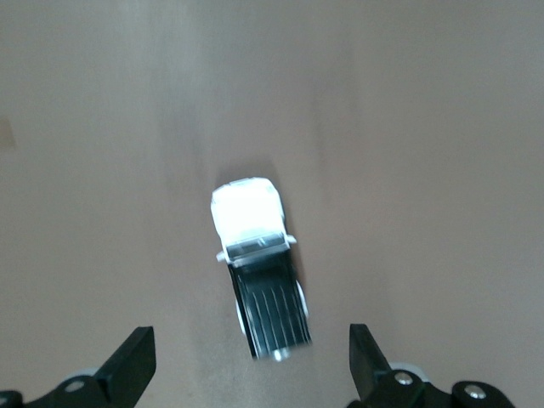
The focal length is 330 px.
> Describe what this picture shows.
A small white and black toy vehicle sits on a plain greyish-brown surface, with the two black fingers of a gripper showing at the bottom of the view.
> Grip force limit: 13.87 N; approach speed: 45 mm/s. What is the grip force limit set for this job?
13.87 N
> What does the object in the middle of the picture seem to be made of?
Probably plastic or metal
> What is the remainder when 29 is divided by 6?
The remainder is 5, because 6 times 4 is 24 and 29 minus 24 is 5.
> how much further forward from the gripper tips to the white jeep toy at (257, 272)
I'd say 2.8 inches.
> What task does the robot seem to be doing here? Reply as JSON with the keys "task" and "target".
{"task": "possibly reaching to pick up an object", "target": "toy vehicle"}
